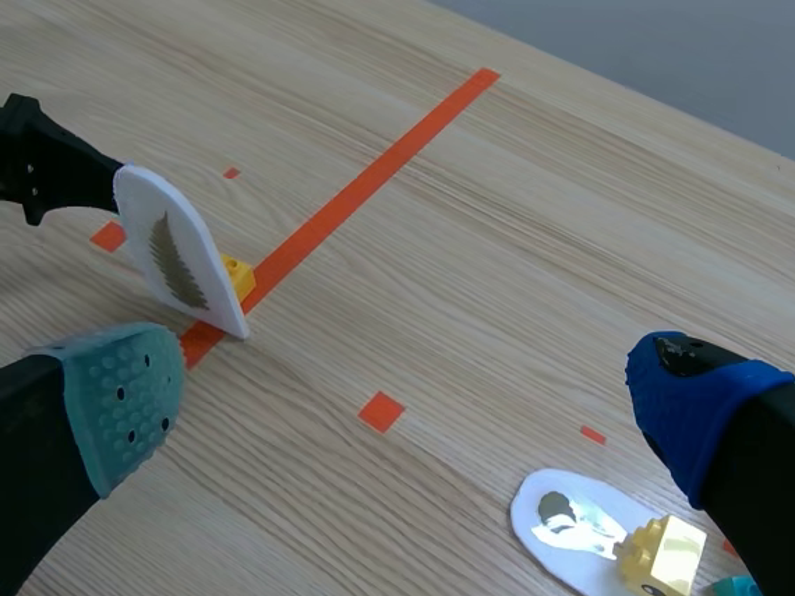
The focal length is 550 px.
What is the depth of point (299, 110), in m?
0.44
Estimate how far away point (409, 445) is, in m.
0.30
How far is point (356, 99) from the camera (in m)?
0.45
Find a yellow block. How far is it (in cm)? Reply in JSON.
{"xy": [659, 559], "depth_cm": 24.7}
